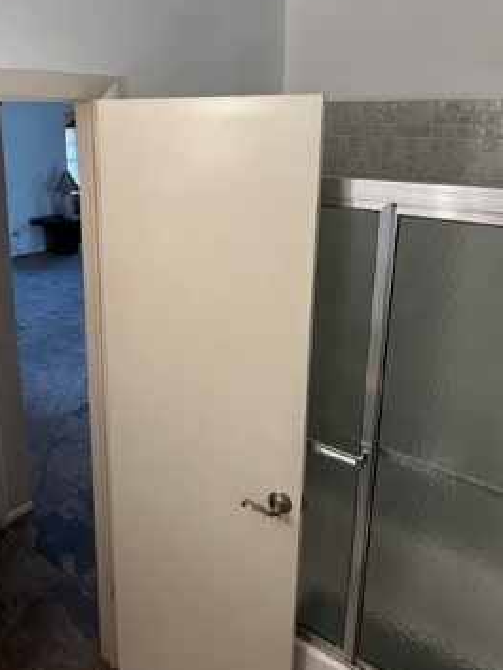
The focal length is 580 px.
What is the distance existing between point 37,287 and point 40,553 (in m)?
3.99

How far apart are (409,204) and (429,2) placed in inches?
32.6

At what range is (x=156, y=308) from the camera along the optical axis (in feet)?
5.18

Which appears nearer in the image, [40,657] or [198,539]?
[198,539]

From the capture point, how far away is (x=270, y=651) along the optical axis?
1820 mm

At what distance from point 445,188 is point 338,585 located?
1251 mm

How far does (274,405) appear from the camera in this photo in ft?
5.02

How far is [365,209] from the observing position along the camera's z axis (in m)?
1.53

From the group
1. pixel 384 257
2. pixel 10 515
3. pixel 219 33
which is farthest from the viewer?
pixel 10 515

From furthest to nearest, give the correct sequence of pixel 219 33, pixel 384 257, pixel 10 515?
1. pixel 10 515
2. pixel 219 33
3. pixel 384 257

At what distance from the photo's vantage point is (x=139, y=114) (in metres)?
1.41

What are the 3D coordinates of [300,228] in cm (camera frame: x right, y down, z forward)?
(10, -26, 136)

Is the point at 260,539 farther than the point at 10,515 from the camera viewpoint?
No

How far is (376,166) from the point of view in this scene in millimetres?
2071

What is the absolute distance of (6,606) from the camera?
229 centimetres

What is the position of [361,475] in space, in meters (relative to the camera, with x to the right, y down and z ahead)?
(0.29, 0.38, 1.77)

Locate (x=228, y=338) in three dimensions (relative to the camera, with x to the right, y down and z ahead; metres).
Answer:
(-0.07, 0.00, 1.52)

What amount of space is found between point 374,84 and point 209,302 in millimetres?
1057

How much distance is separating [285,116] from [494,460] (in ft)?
3.19

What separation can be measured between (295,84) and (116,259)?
3.62 ft

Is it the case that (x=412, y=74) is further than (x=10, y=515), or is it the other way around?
(x=10, y=515)

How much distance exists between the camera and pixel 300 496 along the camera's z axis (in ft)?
5.22

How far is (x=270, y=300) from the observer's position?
1.44 m
